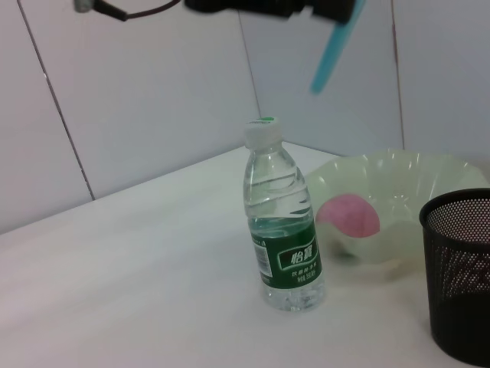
If the fruit plate seen at (396, 180) were picked up and set down at the bottle, it would have traveled across the image to the left.
the depth move for the bottle to reach the fruit plate seen at (396, 180), relative to the camera, is farther
